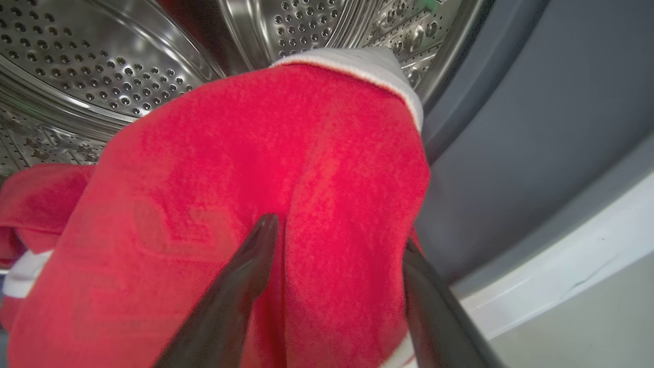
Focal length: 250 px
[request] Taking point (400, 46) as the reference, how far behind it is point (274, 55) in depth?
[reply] approximately 45 millimeters
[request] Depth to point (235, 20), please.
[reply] approximately 286 millimeters
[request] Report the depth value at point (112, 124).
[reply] approximately 328 millimeters
